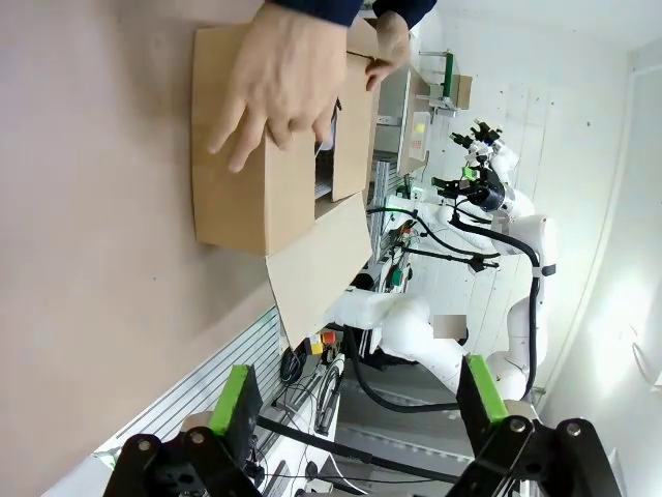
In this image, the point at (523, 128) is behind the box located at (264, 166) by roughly 2.16 metres.
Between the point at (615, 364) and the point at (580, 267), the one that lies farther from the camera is the point at (580, 267).
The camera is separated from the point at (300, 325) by 0.47 metres.
